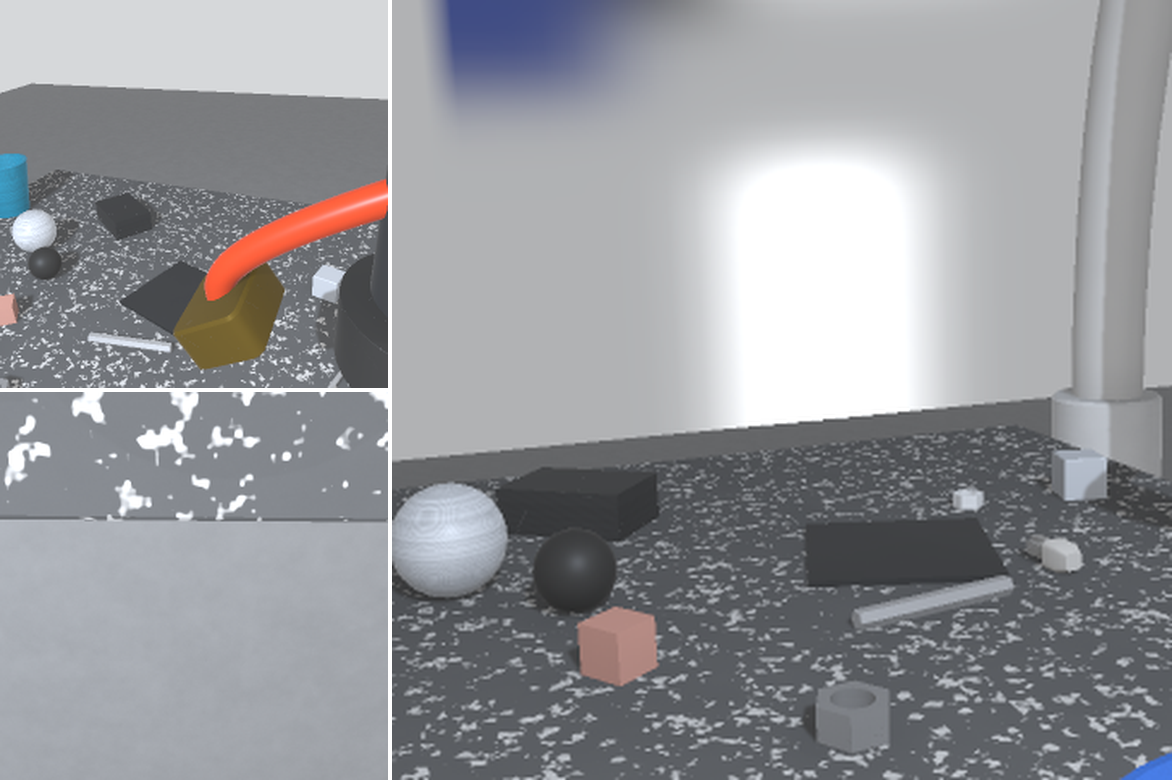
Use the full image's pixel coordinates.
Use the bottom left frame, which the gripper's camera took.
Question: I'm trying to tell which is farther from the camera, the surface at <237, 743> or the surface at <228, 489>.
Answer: surface at <237, 743>

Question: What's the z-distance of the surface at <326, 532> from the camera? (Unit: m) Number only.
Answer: 1.16

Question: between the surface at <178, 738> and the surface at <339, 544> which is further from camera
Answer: surface at <178, 738>

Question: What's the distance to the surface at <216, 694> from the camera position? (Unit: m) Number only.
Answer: 1.31

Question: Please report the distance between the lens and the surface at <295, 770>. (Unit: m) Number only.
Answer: 1.42

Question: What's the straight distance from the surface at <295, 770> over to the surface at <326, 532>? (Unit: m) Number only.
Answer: 0.53

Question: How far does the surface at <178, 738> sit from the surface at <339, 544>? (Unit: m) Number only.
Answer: 0.48

